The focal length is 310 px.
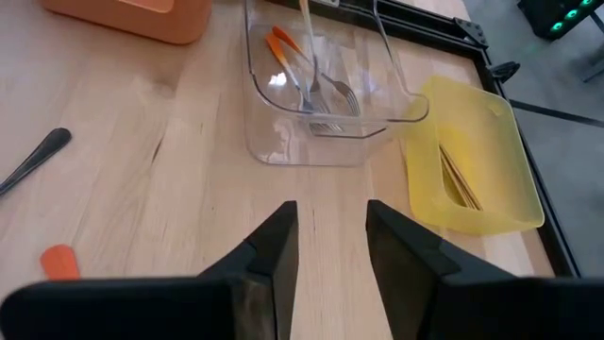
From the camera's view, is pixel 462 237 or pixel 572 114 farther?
pixel 572 114

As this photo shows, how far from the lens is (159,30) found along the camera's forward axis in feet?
1.132

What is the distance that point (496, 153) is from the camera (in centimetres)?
40.5

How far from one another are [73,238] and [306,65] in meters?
0.327

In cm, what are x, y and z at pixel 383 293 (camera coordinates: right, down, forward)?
(2.4, 3.7, 8.9)

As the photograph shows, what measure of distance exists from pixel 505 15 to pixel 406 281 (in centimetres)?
342.2

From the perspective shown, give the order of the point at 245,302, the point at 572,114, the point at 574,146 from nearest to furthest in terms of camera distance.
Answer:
the point at 245,302
the point at 574,146
the point at 572,114

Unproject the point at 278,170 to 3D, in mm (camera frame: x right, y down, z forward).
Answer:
(-24, 3, 332)

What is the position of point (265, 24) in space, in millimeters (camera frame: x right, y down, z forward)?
(-50, -207, 438)

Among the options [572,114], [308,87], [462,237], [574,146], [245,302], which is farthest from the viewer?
[572,114]

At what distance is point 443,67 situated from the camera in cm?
51.5

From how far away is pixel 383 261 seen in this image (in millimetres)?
88

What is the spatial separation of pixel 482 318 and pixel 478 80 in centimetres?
58.1

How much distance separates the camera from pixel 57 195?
10.16 inches

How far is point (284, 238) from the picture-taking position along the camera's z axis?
2.96 inches

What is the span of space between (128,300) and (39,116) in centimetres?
34.3

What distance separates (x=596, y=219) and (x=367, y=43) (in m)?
2.060

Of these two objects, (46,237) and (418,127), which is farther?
(418,127)

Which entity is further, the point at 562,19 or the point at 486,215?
the point at 562,19

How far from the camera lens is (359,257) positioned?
1.022 feet

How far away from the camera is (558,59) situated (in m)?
2.541

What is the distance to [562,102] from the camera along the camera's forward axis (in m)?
2.232

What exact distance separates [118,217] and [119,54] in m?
0.195
